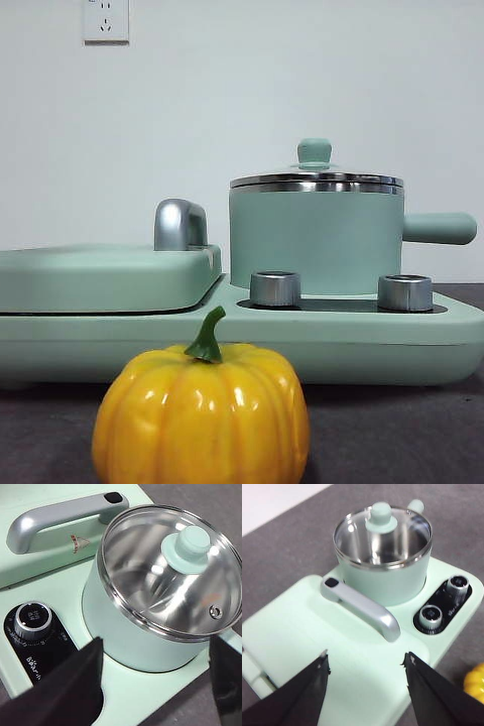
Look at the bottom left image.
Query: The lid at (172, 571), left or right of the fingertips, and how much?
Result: right by 1.6 centimetres
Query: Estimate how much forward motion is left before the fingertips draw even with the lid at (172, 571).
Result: 19.7 centimetres
